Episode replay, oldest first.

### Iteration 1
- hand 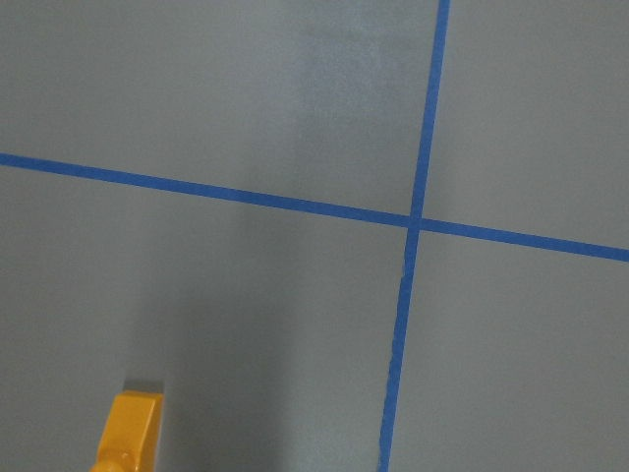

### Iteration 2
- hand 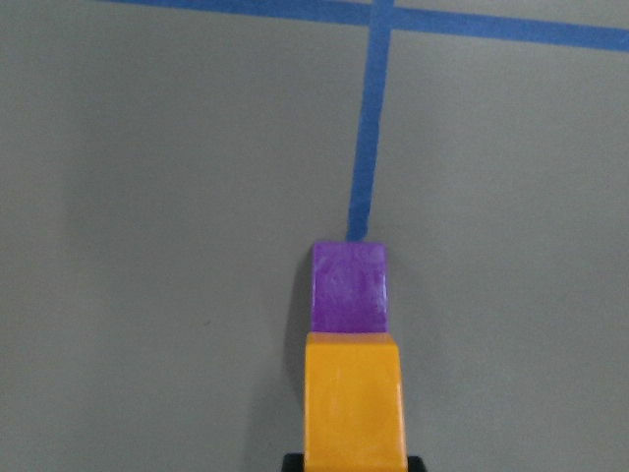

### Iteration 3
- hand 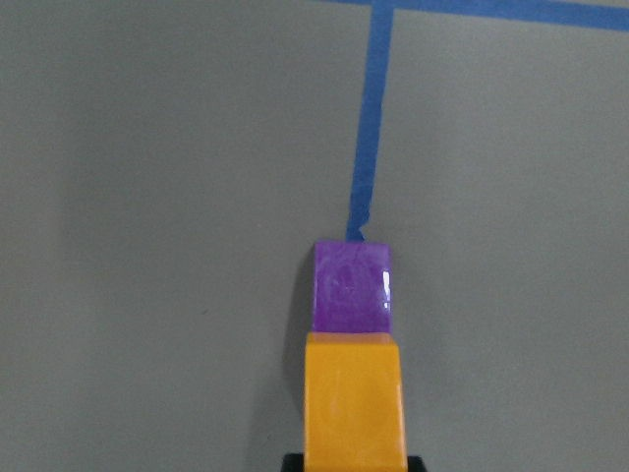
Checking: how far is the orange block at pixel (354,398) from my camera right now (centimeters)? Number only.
14.7
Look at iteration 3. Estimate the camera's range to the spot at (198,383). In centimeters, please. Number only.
21.3
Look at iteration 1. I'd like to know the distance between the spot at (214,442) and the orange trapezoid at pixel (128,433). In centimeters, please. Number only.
6.7
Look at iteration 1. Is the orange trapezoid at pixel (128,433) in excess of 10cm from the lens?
yes
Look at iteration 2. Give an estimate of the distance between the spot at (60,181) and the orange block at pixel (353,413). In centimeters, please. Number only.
17.1
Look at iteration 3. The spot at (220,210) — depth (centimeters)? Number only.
20.8
